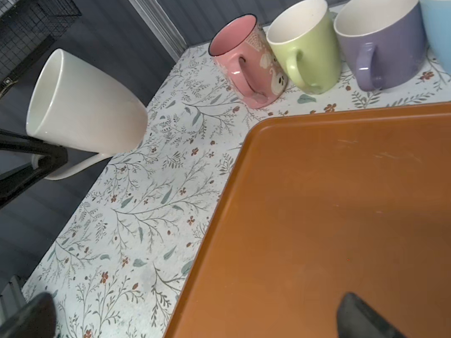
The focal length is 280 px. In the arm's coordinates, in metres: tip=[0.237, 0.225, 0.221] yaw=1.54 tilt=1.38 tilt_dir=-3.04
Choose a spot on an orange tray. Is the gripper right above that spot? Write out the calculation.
Orange tray: pixel (353, 206)
Spot straight below the gripper: below the picture
Error right in the picture: about 0.063 m
Error up in the picture: about 0.144 m
Picture right, in the arm's axes = (cos(yaw), sin(yaw)) = (cos(1.54), sin(1.54)) = (0.031, 1.000)
Picture up, in the arm's axes = (-sin(yaw), cos(yaw)) = (-1.000, 0.031)
Move = error right * picture right + error up * picture up = 0.063 * (0.031, 1.000) + 0.144 * (-1.000, 0.031) = (-0.142, 0.067) m
Goal = tip + move = (0.237, 0.225) + (-0.142, 0.067) = (0.095, 0.292) m
Distance to move = sqrt((-0.142)^2 + 0.067^2) = 0.157 m
Lined up (within 0.02 m)? 0.157 >= 0.02, so no
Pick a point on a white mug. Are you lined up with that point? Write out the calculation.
White mug: pixel (83, 105)
Spot straight below the gripper: below the picture
Error right in the picture: about -0.105 m
Error up in the picture: about 0.181 m
Picture right, in the arm's axes = (cos(yaw), sin(yaw)) = (cos(1.54), sin(1.54)) = (0.031, 1.000)
Picture up, in the arm's axes = (-sin(yaw), cos(yaw)) = (-1.000, 0.031)
Move = error right * picture right + error up * picture up = -0.105 * (0.031, 1.000) + 0.181 * (-1.000, 0.031) = (-0.184, -0.099) m
Goal = tip + move = (0.237, 0.225) + (-0.184, -0.099) = (0.053, 0.126) m
Distance to move = sqrt((-0.184)^2 + (-0.099)^2) = 0.209 m
Lined up (within 0.02 m)? 0.209 >= 0.02, so no
